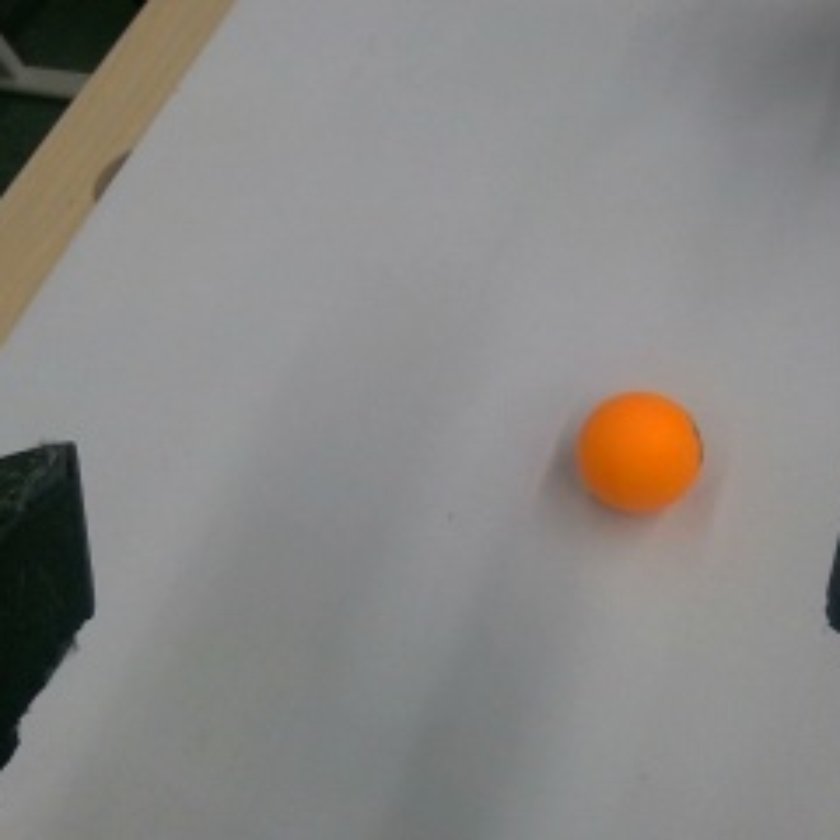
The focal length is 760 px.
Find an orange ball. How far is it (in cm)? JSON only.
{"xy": [642, 435], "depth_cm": 24.3}
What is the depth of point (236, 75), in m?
0.445
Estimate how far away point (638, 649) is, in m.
0.250
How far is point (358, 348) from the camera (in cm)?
33.3
